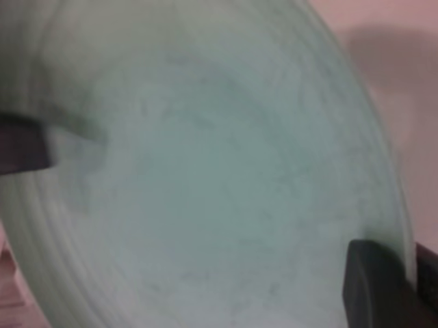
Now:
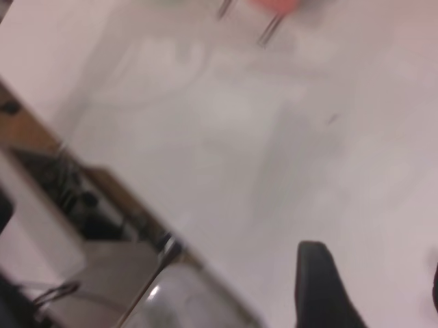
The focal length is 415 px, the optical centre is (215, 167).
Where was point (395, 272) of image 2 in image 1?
out of view
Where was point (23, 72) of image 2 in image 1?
out of view
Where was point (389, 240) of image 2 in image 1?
out of view
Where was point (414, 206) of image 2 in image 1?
out of view
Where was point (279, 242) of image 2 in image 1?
out of view
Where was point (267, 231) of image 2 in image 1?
out of view
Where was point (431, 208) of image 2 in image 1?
out of view
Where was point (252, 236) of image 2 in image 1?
out of view
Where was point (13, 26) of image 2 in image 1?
out of view
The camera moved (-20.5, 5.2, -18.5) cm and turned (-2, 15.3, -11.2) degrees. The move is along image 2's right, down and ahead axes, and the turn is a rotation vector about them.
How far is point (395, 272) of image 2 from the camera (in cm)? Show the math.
Match in image 1: out of view, so can't triangulate
Estimated depth ~ 41.8 cm
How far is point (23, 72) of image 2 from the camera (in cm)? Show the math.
Match in image 1: out of view, so can't triangulate
Estimated depth ~ 79.7 cm
